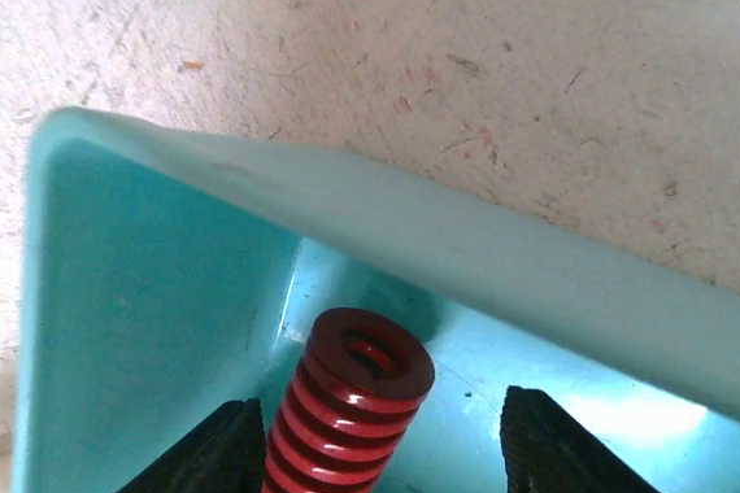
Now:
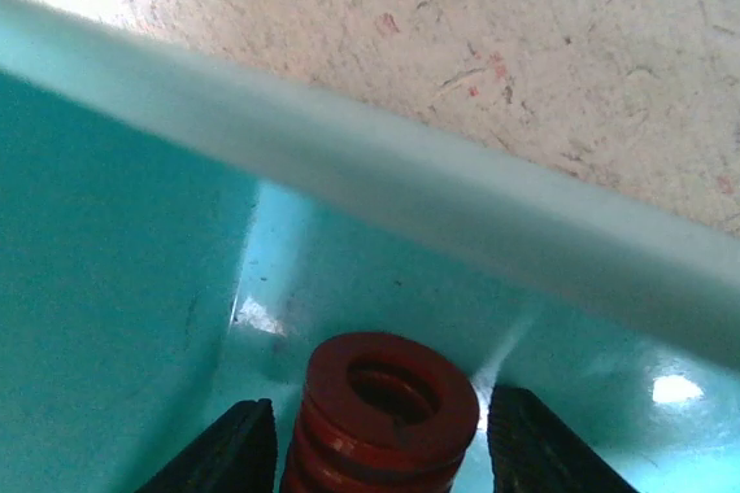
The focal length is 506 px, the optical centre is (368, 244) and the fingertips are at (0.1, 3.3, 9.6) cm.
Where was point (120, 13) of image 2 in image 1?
[200, 92]
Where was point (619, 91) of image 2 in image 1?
[576, 156]
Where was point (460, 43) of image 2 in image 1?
[457, 119]
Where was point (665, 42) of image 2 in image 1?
[608, 121]
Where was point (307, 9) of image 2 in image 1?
[342, 93]
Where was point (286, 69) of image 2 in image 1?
[326, 136]
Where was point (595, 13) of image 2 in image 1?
[556, 100]
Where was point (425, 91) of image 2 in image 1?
[431, 154]
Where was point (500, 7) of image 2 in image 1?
[486, 94]
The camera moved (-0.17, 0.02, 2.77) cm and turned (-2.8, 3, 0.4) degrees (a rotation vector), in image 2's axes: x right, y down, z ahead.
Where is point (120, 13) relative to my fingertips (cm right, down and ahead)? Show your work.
Same point in image 1: (200, 92)
Lens distortion: small
Corrected for the turn = (200, 92) rotated by (2.8, -3, -0.4) degrees = (166, 63)
Parallax in y = 63 - 13 = 50 px
Pixels from centre = 63 - 244 = -181 px
Depth = (focal length × move down - pixels from centre × move ahead) / parallax = (506 × 0.02 - (-181) × 2.77) / 50 = (10.12 - (-501.37)) / 50 = 511.49 / 50 = 10.2 cm
Right of the camera = (x - centre x) × depth / focal length = (120 - 368) × 10.2 / 506 = -5.0 cm
Down from the camera = (y - centre y) × depth / focal length = (13 - 244) × 10.2 / 506 = -4.7 cm
From the fingertips = (right, down, depth) - fingertips = (-5.0, -4.7, 10.2) - (0.1, 3.3, 9.6) = (-5.1, -8.0, 0.6) cm
Would closing now pinch that exact spot? no
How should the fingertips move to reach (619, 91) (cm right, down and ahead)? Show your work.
Same point in image 1: (576, 156)
Lens distortion: small
Corrected for the turn = (576, 156) rotated by (2.8, -3, -0.4) degrees = (547, 131)
Parallax in x = 547 - 619 = -72 px
Pixels from centre = 547 - 368 = 179 px
Depth = (focal length × move right - pixels from centre × move ahead) / parallax = (506 × (-0.17) - 179 × 2.77) / (-72) = (-86.02 - 495.83) / (-72) = -581.85 / (-72) = 8.1 cm
Right of the camera = (x - centre x) × depth / focal length = (619 - 368) × 8.1 / 506 = 4.0 cm
Down from the camera = (y - centre y) × depth / focal length = (91 - 244) × 8.1 / 506 = -2.4 cm
From the fingertips = (right, down, depth) - fingertips = (4.0, -2.4, 8.1) - (0.1, 3.3, 9.6) = (3.9, -5.7, -1.5) cm
Would closing now pinch that exact spot? no
